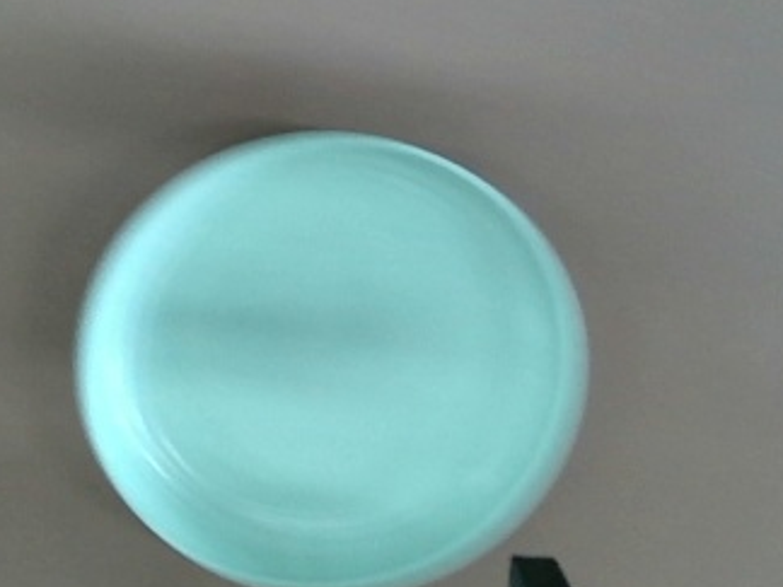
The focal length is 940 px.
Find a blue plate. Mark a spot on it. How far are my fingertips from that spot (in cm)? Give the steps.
Where the fingertips would meet: pixel (241, 576), depth ≈ 16.4 cm
Blue plate: pixel (332, 341), depth ≈ 39.1 cm
Ahead = object depth - fingertip depth = 39.1 - 16.4 = 22.7 cm
Right of the fingertips ≈ 2.3 cm
Down from the fingertips ≈ -1.6 cm
Distance = √(ahead² + right² + down²) = √(22.7² + 2.3² + (-1.6)²) = 22.9 cm
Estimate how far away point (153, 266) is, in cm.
37.2
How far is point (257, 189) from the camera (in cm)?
36.9
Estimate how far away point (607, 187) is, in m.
0.38
